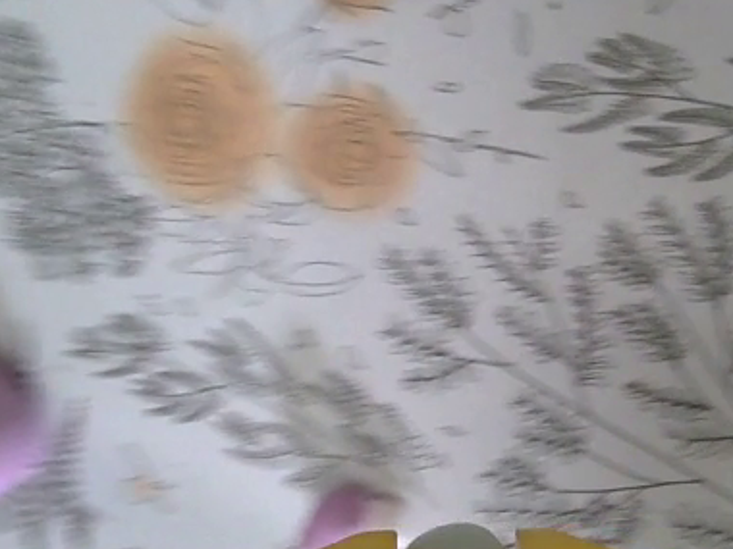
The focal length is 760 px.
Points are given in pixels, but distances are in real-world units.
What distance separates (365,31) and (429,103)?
2.2cm

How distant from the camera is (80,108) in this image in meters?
0.20

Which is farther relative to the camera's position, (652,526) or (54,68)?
(54,68)

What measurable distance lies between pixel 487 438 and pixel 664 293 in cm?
5.2

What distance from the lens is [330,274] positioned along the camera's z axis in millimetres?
181

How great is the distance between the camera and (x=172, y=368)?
0.675ft

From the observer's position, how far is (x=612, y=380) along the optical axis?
0.16m

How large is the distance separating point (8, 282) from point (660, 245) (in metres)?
0.18

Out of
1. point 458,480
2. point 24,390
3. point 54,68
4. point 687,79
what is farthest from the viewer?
point 24,390

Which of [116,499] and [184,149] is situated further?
[116,499]

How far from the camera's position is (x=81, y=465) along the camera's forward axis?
0.23 m

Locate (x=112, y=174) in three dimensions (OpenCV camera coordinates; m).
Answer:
(-0.065, -0.026, 0.203)

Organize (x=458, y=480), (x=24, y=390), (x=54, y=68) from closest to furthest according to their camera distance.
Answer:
(x=458, y=480) → (x=54, y=68) → (x=24, y=390)

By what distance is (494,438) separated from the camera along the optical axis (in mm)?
171

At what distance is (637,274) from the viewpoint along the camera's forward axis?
15.1 centimetres

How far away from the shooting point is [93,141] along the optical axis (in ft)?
0.67

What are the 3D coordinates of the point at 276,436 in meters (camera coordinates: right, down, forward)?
(-0.022, 0.041, 0.196)

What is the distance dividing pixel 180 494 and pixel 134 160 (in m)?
0.09

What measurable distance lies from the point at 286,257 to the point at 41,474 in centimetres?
11.1

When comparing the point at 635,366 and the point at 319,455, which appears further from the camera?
the point at 319,455

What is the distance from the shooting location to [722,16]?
5.38 inches

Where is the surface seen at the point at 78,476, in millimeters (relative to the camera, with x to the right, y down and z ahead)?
(-83, 59, 227)

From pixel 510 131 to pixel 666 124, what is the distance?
0.03m
